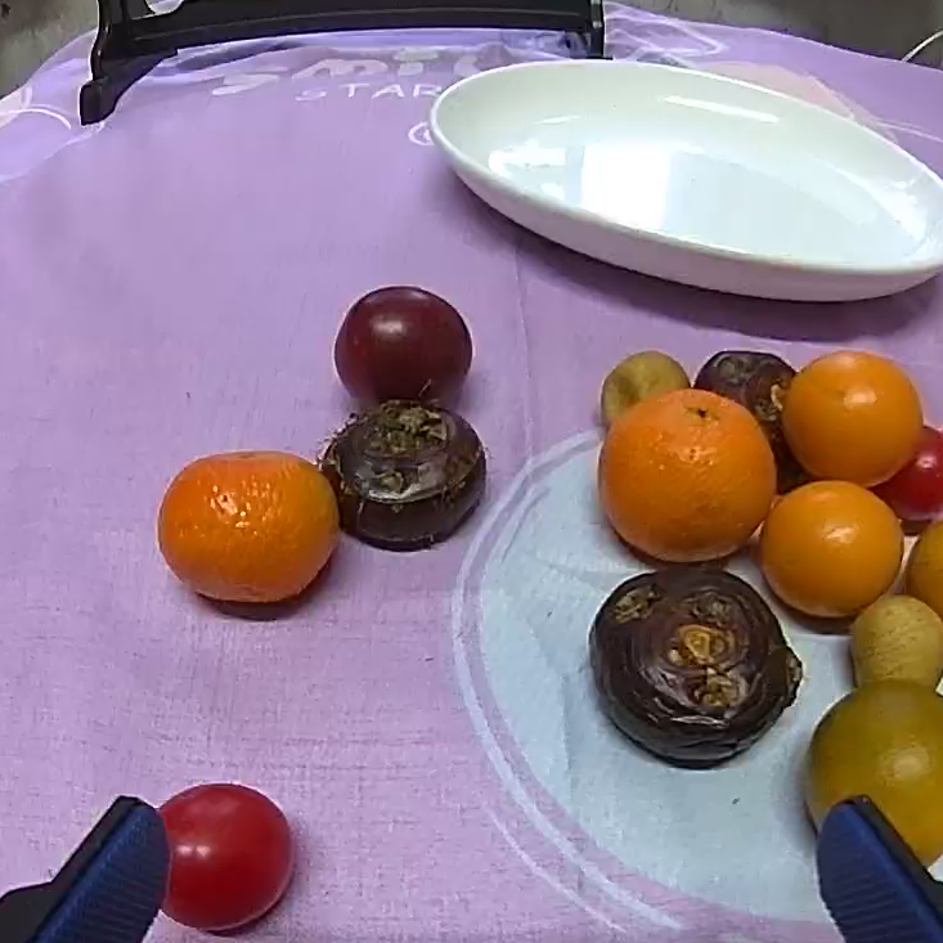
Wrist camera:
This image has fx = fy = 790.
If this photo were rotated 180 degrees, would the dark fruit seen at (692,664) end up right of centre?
no
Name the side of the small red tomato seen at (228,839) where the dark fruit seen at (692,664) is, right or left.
right
